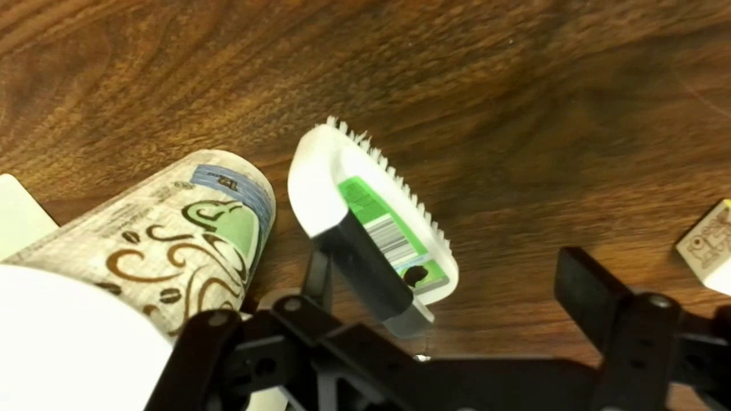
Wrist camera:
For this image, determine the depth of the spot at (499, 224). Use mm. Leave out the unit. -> 219
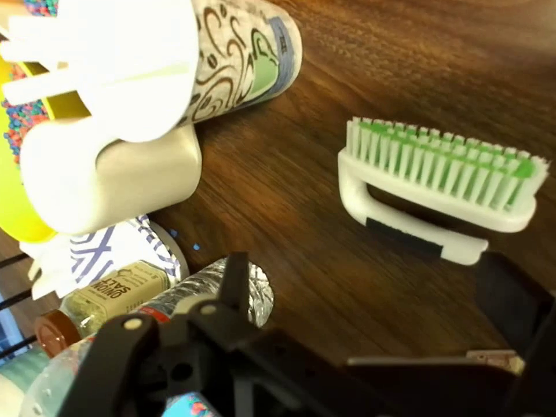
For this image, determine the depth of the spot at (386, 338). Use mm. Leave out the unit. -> 299
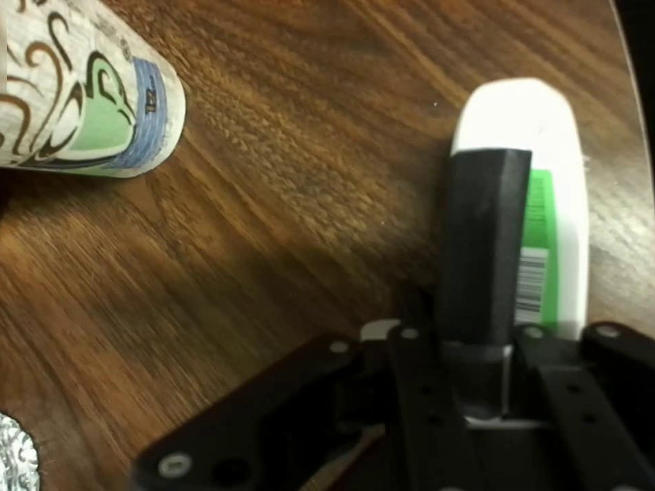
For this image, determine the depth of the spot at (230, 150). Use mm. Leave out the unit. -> 222
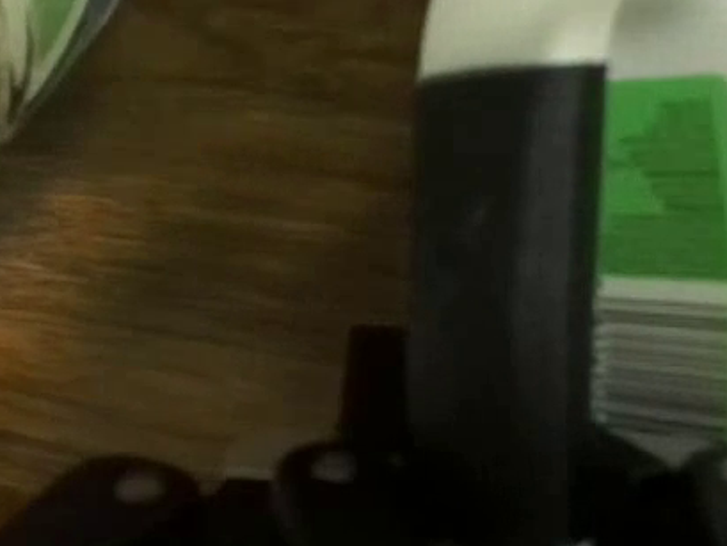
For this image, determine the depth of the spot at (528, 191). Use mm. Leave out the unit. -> 121
